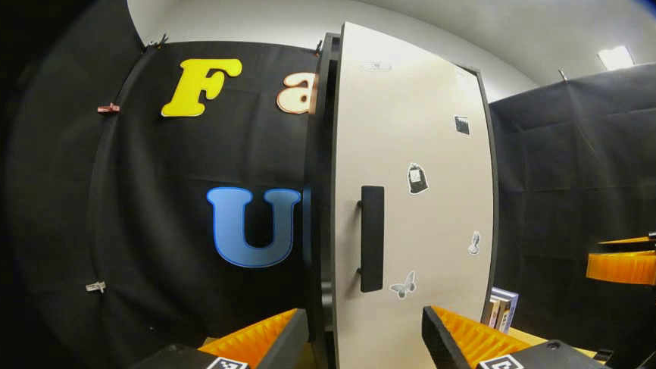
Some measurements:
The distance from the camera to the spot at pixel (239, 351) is 3.3 inches.
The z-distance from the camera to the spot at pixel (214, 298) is 27.8 inches.
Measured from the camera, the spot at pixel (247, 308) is 28.6 inches away.
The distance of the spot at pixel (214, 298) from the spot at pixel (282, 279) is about 10.8 inches.
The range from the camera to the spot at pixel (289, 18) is 40.1 inches.
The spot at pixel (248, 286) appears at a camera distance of 29.1 inches.
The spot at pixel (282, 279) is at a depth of 30.3 inches.
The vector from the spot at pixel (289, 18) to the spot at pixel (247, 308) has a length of 60.6 inches.
